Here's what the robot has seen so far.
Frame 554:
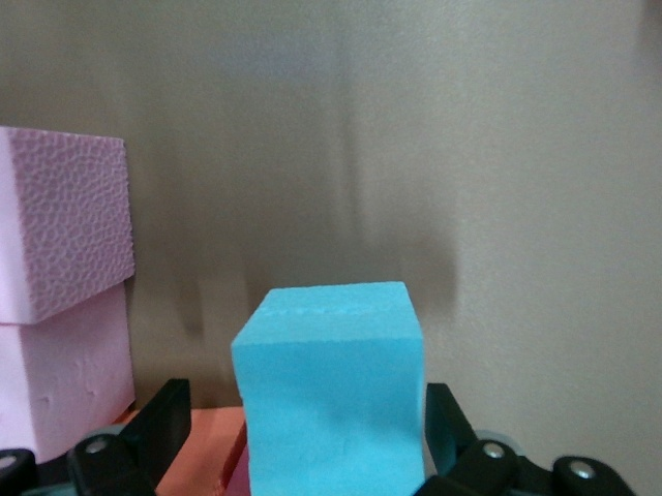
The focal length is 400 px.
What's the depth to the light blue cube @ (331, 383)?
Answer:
Approximately 12.1cm
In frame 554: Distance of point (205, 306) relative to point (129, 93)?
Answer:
Approximately 9.6cm
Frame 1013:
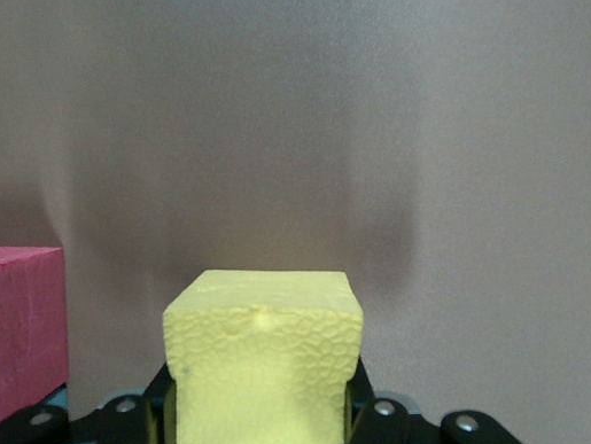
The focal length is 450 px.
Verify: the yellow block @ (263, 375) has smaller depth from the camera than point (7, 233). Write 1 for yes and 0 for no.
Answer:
1
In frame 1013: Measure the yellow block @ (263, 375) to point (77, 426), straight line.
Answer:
Approximately 5.0cm
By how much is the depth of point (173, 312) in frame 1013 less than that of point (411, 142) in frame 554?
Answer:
3.4cm
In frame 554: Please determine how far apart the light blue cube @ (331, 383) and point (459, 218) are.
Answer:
Approximately 8.9cm
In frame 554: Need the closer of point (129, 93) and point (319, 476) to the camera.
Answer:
Point (319, 476)
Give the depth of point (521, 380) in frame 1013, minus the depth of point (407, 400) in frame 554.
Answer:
6.7cm
